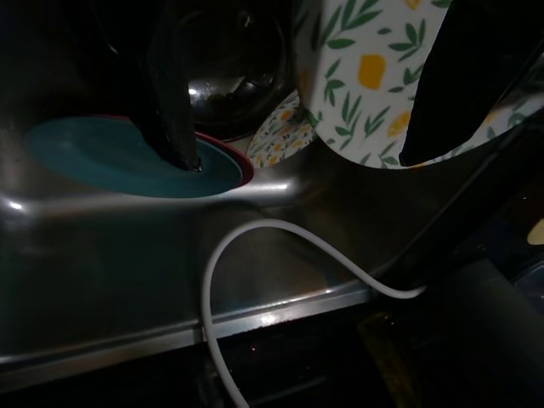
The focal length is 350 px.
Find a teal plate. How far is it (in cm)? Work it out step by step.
Position in the image: (120, 157)
Edges: (27, 135), (245, 182)
Size in the image = sqrt((245 - 27)**2 + (182 - 135)**2) = 223 px
Actual size ~ 18.8 cm
Distance from the camera = focal length * actual size / size in the image = 350 * 18.8 / 223 = 29.5 cm
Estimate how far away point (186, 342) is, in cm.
29.3
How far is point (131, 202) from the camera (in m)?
0.383
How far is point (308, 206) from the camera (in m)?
0.436
